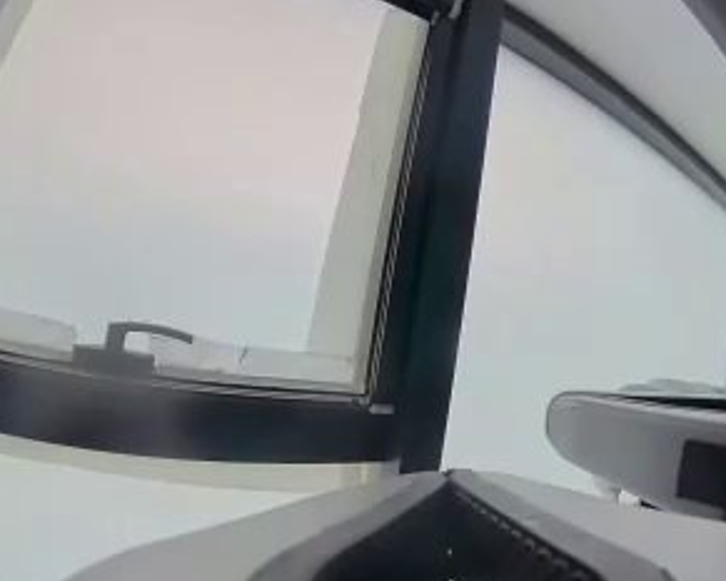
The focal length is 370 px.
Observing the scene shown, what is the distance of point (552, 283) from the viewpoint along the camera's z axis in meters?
0.762

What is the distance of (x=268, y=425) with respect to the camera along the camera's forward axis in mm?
538

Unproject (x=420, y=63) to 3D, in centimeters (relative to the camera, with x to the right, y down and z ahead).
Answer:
(9.2, -41.5, 61.6)

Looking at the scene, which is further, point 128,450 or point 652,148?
point 652,148

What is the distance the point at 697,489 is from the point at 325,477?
23.70 inches

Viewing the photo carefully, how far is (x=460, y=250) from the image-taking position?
584 mm

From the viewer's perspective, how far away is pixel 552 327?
76.5 cm

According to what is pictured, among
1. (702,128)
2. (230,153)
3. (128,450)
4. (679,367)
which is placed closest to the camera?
(128,450)

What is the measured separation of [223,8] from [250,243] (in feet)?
1.308

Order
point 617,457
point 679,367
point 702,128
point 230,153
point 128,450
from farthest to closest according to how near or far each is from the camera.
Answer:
1. point 679,367
2. point 702,128
3. point 230,153
4. point 128,450
5. point 617,457

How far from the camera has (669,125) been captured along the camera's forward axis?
2.823 feet

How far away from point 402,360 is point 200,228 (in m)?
0.367

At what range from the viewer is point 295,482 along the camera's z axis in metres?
0.589

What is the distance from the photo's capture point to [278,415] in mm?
542

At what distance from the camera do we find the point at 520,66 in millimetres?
723

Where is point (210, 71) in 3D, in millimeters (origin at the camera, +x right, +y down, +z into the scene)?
(-252, -342, 543)

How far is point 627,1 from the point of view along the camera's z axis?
20.66 inches

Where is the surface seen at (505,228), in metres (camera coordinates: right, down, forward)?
(0.286, -0.128, 0.718)

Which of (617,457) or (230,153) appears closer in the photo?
(617,457)

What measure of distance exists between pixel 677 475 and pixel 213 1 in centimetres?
78.4

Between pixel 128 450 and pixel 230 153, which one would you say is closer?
pixel 128 450

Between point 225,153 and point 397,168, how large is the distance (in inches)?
10.92

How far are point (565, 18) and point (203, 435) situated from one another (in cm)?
105.3
